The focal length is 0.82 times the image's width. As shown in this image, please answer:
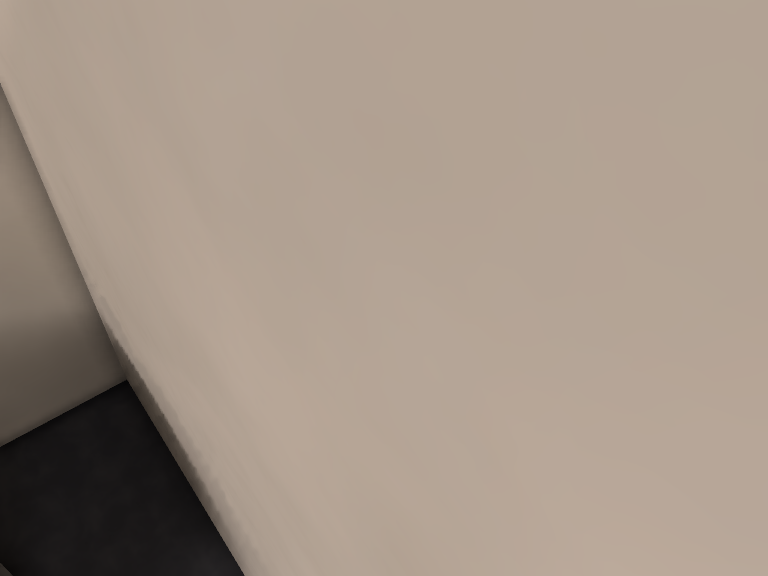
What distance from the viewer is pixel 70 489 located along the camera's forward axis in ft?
3.920

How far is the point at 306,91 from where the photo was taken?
5.83 inches

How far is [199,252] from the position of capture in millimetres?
305

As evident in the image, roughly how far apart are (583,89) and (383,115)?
0.164 feet

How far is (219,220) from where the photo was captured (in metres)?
0.253

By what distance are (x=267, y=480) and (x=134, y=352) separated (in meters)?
0.487

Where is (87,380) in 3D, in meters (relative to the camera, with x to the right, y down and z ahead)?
(-0.572, 0.179, 1.228)

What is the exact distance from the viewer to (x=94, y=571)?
1.132 meters

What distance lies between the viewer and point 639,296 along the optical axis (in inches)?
3.75

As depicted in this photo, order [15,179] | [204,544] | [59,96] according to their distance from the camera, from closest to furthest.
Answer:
1. [59,96]
2. [15,179]
3. [204,544]

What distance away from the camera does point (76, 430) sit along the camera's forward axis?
125.2 centimetres

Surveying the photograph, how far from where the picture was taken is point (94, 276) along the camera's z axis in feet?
2.704

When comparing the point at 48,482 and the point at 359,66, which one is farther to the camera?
the point at 48,482

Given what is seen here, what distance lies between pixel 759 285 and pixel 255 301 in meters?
0.212

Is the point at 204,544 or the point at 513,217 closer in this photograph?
the point at 513,217

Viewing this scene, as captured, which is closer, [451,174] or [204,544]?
[451,174]

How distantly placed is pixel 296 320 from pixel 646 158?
0.166 m

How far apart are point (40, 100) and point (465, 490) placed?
18.62 inches

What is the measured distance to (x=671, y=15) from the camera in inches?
2.84

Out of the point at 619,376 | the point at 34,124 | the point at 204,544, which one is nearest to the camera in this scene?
the point at 619,376

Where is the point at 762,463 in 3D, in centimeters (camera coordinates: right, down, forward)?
(5.4, 2.5, 9.1)

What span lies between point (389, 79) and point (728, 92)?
0.211 ft

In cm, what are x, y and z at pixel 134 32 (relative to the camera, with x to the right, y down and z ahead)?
(-9.0, -9.3, 23.1)
